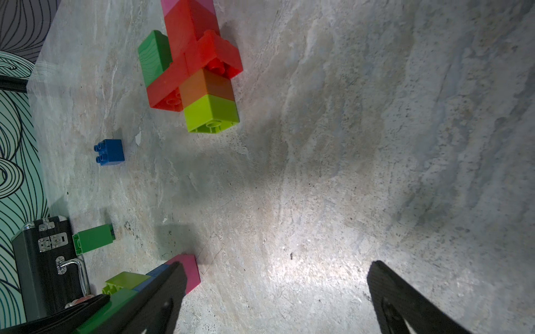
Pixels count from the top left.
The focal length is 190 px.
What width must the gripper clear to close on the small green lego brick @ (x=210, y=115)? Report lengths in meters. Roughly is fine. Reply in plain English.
Edge to edge, the small green lego brick @ (x=210, y=115) spans 0.04 m.
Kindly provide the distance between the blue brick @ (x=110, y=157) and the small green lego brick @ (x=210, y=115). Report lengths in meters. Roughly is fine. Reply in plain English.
The 3D distance between the blue brick @ (x=110, y=157) and the small green lego brick @ (x=210, y=115) comes to 0.23 m.
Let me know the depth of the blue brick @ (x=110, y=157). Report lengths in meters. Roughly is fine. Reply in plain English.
The estimated depth of the blue brick @ (x=110, y=157) from the camera is 0.27 m.
